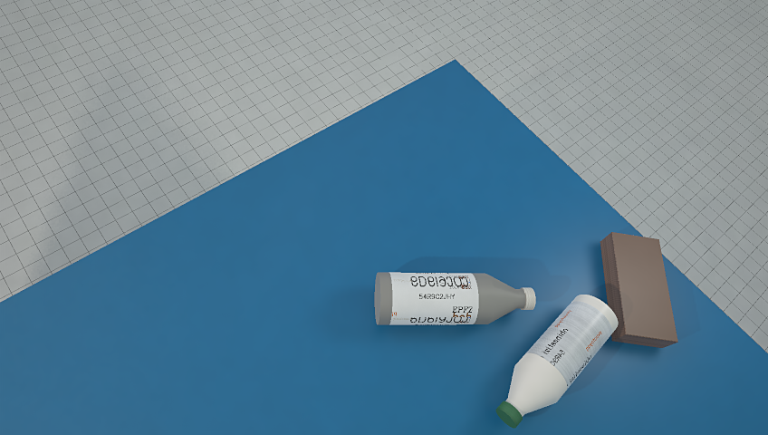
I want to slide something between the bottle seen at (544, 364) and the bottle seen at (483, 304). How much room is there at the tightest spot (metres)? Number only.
0.03
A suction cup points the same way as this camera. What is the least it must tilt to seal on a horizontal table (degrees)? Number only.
29
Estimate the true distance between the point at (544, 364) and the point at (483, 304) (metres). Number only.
0.10
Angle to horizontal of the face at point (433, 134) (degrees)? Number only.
0
